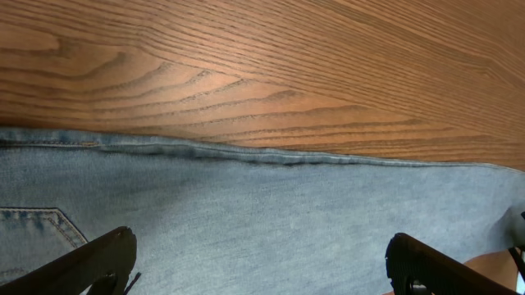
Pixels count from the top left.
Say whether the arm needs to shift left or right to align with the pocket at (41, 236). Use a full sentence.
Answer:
Aligning the TCP with the pocket at (41, 236) requires a shift to the left.
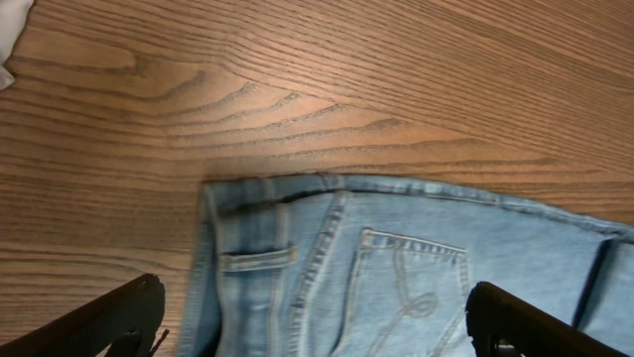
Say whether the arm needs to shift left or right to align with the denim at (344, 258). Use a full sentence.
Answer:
Aligning the TCP with the denim at (344, 258) requires a shift to the right.
